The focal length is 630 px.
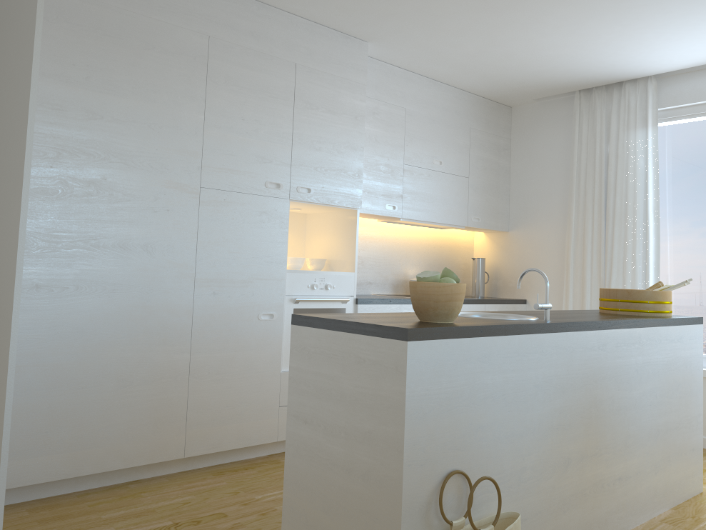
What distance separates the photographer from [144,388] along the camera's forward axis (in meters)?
3.27

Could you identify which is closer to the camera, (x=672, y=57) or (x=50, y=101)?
(x=50, y=101)

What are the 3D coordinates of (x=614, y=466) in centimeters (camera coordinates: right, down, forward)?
(115, 89, 284)

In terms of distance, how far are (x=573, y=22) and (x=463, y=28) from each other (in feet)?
2.19

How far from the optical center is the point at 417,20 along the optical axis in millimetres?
3858

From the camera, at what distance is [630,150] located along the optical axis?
4.82 meters

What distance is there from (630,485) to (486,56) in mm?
2925

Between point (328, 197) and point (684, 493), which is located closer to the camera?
point (684, 493)

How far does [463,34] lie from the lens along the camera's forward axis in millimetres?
4056

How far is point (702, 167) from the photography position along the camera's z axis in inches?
181

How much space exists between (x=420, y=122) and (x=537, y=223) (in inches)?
57.1

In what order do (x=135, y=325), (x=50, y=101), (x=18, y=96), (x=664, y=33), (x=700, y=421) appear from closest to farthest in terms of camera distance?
(x=18, y=96) < (x=50, y=101) < (x=135, y=325) < (x=700, y=421) < (x=664, y=33)

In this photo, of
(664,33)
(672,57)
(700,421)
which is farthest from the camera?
(672,57)

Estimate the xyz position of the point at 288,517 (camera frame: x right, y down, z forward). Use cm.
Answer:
(-24, 92, 236)

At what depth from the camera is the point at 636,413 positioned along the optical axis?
2.99 meters

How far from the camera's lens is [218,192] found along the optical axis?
352 cm

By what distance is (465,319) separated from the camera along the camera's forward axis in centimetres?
248

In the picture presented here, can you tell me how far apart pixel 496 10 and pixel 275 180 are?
1.66m

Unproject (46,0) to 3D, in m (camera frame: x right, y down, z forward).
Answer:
(-1.44, -1.24, 2.90)

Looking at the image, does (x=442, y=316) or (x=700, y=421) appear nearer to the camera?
(x=442, y=316)

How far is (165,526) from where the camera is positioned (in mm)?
2777

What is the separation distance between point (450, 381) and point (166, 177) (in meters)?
1.98

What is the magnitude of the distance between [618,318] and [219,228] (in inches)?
83.9
